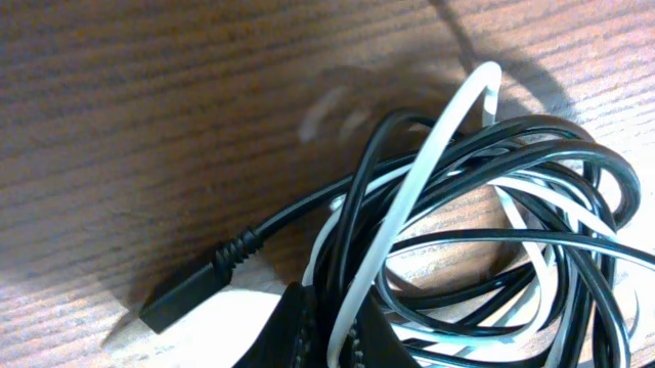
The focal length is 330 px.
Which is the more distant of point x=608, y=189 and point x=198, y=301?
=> point x=608, y=189
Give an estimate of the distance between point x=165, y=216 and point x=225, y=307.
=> approx. 0.034 m
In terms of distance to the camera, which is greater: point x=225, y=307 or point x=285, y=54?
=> point x=225, y=307
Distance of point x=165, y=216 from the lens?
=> approx. 0.080 m
